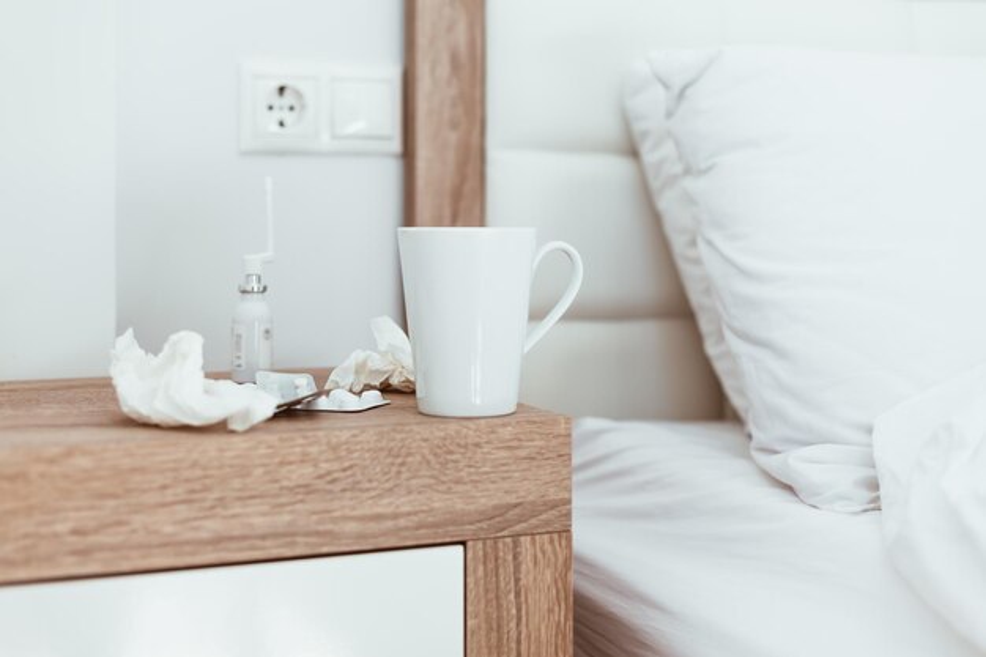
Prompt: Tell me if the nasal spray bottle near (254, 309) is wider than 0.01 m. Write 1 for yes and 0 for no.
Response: 1

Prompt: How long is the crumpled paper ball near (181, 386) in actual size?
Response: Estimated 0.1 m.

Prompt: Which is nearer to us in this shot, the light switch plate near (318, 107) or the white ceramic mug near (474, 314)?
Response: The white ceramic mug is closest.

